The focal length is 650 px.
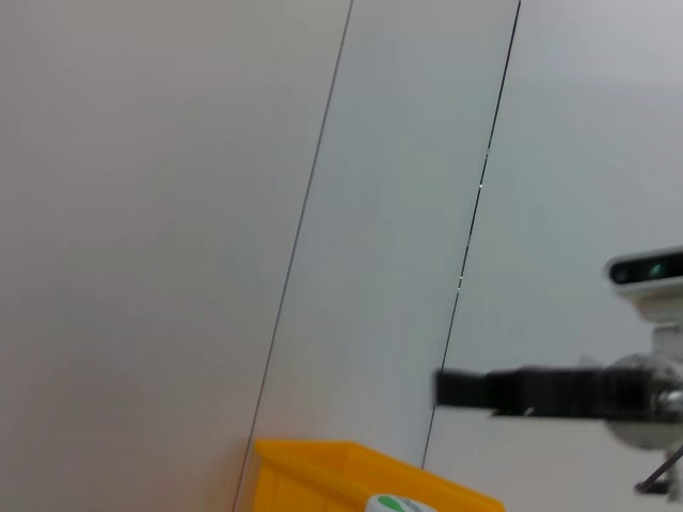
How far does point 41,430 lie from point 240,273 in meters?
0.21

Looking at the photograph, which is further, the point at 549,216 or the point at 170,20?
the point at 549,216

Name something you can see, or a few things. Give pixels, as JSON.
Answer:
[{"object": "bottle cap", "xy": [397, 504]}]

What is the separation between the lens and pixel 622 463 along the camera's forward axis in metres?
0.84

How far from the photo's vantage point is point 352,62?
69.3cm

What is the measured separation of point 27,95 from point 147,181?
108mm

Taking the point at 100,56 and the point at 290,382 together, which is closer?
the point at 100,56

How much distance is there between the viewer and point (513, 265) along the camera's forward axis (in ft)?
3.12

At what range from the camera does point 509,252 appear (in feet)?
3.14

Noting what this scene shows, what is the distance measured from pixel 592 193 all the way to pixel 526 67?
22.6 cm

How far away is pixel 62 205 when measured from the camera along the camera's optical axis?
1.450ft

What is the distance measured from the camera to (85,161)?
45.2 centimetres

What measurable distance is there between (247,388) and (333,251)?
179mm

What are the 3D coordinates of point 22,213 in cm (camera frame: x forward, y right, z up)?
(42.1, -20.0, 2.9)

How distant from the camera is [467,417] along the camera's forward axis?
94.6 cm

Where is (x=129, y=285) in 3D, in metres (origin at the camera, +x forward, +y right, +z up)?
(0.495, -0.155, -0.020)

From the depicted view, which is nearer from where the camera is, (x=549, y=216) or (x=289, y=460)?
(x=289, y=460)

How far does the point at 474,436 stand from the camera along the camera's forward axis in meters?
0.94
